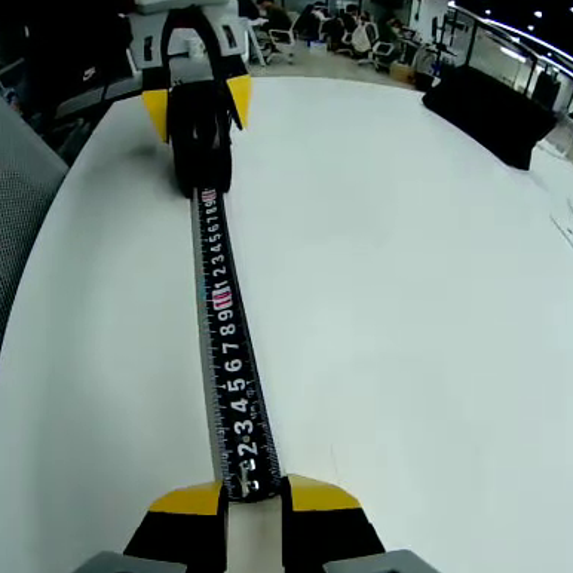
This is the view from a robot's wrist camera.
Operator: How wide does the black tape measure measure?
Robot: Maybe 0.9 inches.
